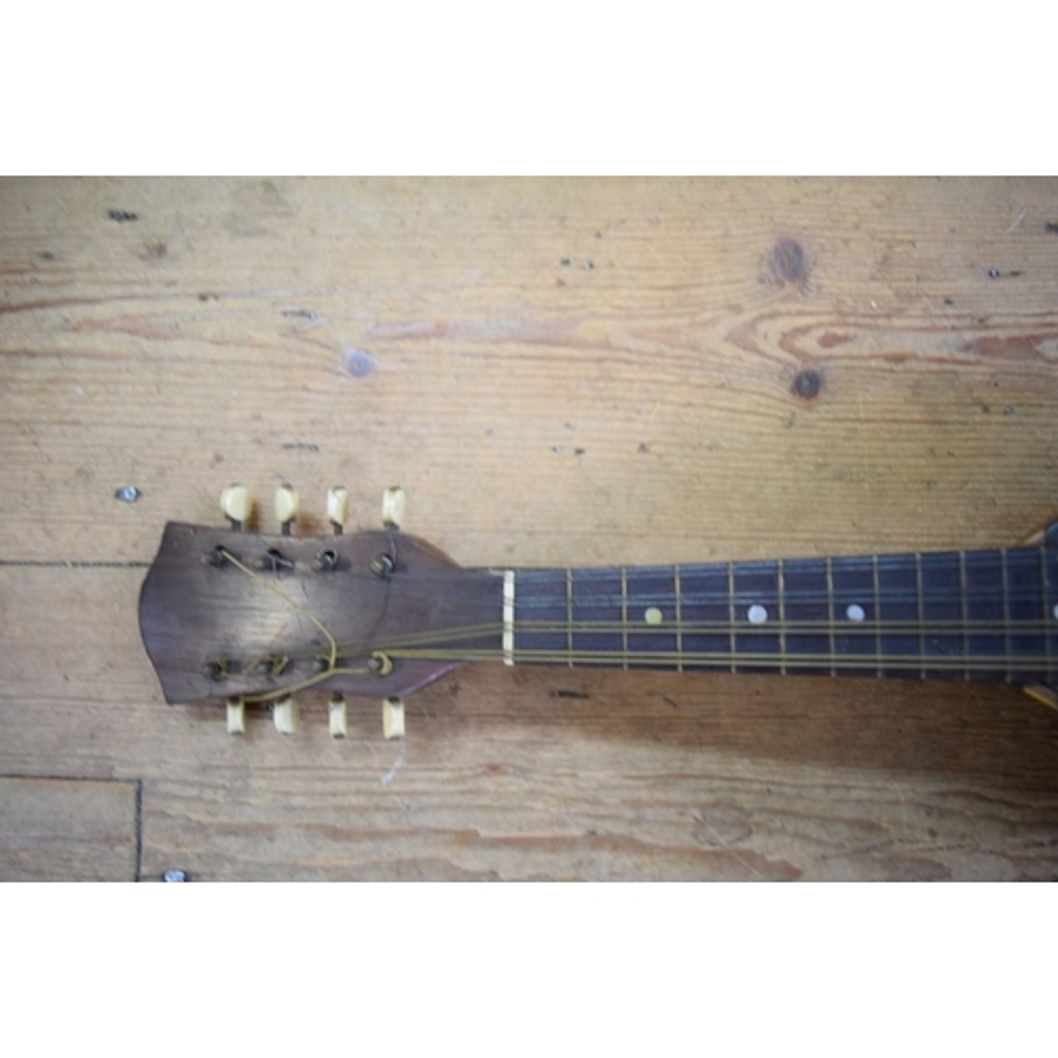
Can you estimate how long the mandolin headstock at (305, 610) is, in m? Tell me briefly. The span of the mandolin headstock at (305, 610) along its longest direction is 0.114 meters.
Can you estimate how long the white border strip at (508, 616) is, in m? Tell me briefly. The span of the white border strip at (508, 616) along its longest direction is 0.030 meters.
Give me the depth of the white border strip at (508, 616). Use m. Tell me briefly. The range from the camera to the white border strip at (508, 616) is 0.459 meters.
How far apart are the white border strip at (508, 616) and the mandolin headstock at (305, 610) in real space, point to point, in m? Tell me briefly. Straight-line distance, the white border strip at (508, 616) to the mandolin headstock at (305, 610): 0.065 meters.
